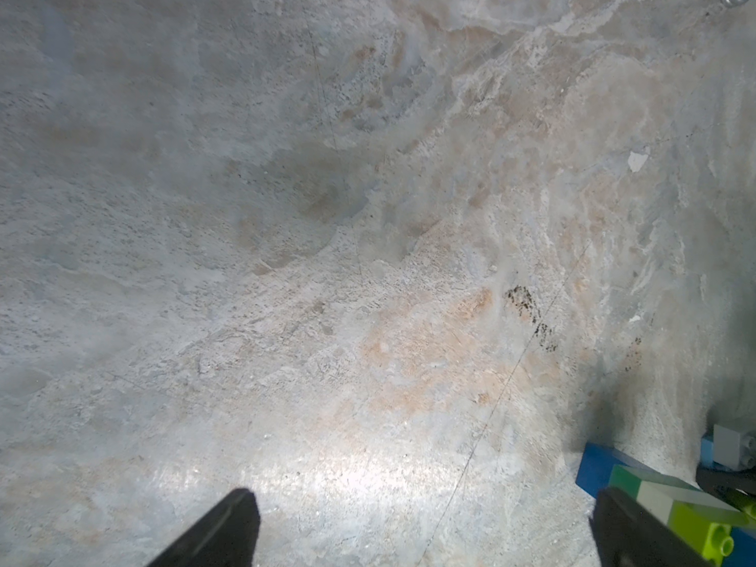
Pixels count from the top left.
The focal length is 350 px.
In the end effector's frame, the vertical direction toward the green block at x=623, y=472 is down.
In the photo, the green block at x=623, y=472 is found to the right of the gripper.
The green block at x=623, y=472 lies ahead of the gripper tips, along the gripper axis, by 9 centimetres.
